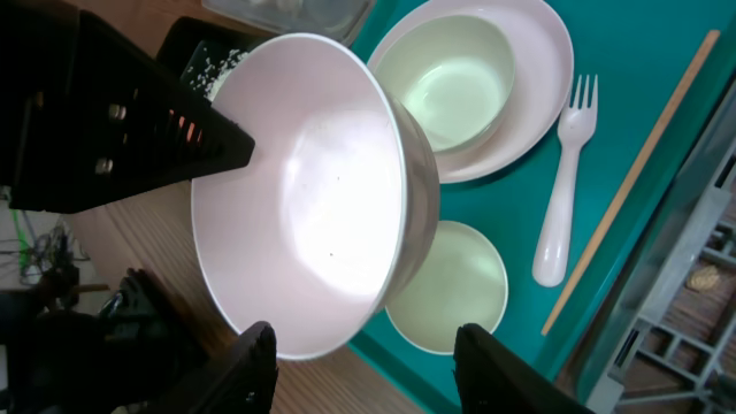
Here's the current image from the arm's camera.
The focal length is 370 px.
Gripper needs to go left or right to reach the plate seen at (530, 23)?
right
Gripper needs to go left or right to reach the fork seen at (579, 116)?
right
Gripper needs to go left or right to reach the stick seen at (711, 38)?
right
I need the approach-axis distance from the fingertips to the stick seen at (711, 38). (in millimetres) Leave out the unit.
209
Determine if the end effector, advanced 100 millimeters along its pointing direction, would still be short of the fork seen at (579, 116).
yep
Distance the end effector must still advance to draw level with the plate seen at (530, 23) in millimetres? Leave out the unit.
262
